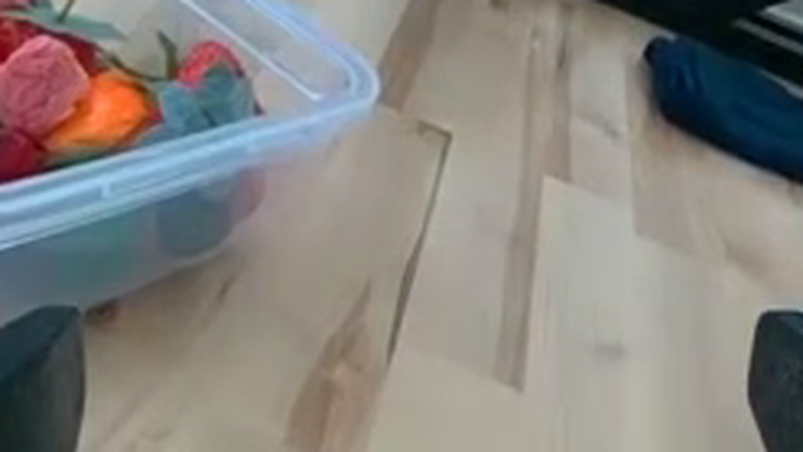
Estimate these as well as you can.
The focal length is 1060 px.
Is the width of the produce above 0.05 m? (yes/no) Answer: no
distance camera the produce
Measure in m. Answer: 0.311 m
